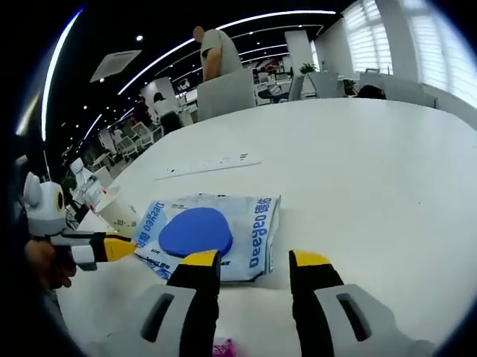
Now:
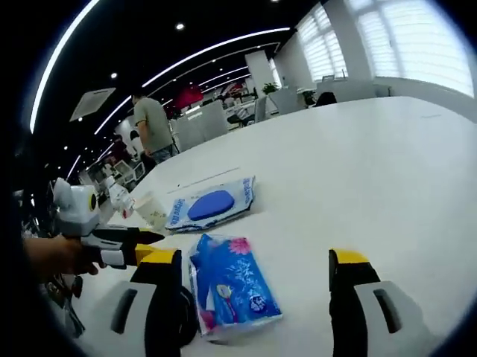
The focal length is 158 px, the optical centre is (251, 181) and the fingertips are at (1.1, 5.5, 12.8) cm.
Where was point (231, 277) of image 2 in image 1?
out of view
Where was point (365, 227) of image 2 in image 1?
out of view
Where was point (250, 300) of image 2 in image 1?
out of view
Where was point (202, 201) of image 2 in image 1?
[183, 220]
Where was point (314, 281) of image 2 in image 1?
out of view
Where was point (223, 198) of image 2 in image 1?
[216, 229]
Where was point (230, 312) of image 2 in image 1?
out of view
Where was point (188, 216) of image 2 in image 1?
[159, 243]
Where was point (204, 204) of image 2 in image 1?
[185, 227]
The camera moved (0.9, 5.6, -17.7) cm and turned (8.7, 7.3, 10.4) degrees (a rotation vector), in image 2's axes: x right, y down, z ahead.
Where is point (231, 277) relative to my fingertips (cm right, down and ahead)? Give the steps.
Same point in image 1: out of view, so can't triangulate
Depth by eye ≈ 16.0 cm
Right of the camera ≈ -2.3 cm
Down from the camera ≈ 11.5 cm
From the fingertips = (right, down, depth) - fingertips = (-2.3, 11.5, 16.0) - (1.1, 5.5, 12.8) = (-3.4, 6.0, 3.2) cm
Between the fingers? no
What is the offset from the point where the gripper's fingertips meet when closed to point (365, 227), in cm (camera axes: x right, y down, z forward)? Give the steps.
Same point in image 1: out of view, so can't triangulate
Depth by eye ≈ 17.6 cm
Right of the camera ≈ 16.5 cm
Down from the camera ≈ 6.7 cm
From the fingertips = (right, down, depth) - fingertips = (16.5, 6.7, 17.6) - (1.1, 5.5, 12.8) = (15.4, 1.2, 4.8) cm
Between the fingers? no
